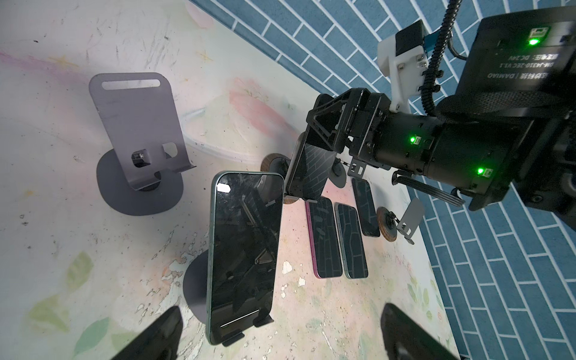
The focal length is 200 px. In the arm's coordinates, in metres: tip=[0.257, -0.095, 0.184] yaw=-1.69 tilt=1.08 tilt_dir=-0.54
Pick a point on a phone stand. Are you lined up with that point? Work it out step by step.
Phone stand: pixel (195, 283)
Spot straight below the gripper: (202, 311)
Offset right in the image ≈ 0.012 m (as if seen from straight overhead; perspective puts the point's pixel left of the landing spot)
Offset up in the image ≈ 0.027 m
Image right, in the arm's axes = (cos(yaw), sin(yaw)) = (cos(-1.69), sin(-1.69)) = (-0.119, -0.993)
Image up, in the arm's axes = (-sin(yaw), cos(yaw)) = (0.993, -0.119)
Move = offset right · image right + offset up · image up = 0.012 · (-0.119, -0.993) + 0.027 · (0.993, -0.119) = (0.025, -0.015) m
New position = tip + move = (0.257, -0.095) + (0.025, -0.015) = (0.282, -0.110) m
Length of the move = √(0.025² + (-0.015)²) = 0.029 m
Lined up (within 0.02 m)? 0.029 ≥ 0.02, so no
